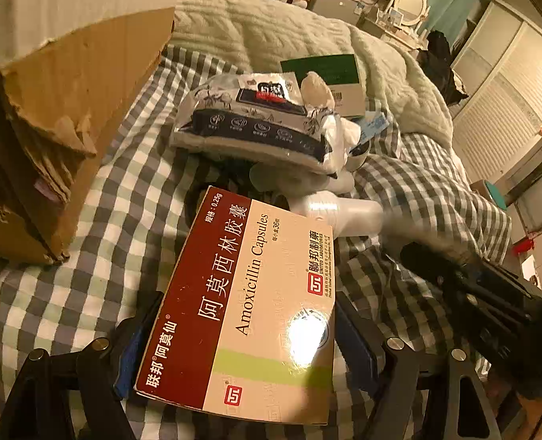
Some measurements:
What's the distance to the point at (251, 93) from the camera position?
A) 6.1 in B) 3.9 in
A) 6.1 in
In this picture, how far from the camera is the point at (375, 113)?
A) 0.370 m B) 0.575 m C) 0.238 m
C) 0.238 m
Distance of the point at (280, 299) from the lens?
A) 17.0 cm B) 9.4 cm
B) 9.4 cm
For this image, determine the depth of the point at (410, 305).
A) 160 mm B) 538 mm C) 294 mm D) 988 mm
A) 160 mm
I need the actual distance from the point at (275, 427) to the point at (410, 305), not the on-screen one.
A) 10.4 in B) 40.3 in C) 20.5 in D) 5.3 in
D) 5.3 in
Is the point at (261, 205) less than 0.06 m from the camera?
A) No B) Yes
A) No
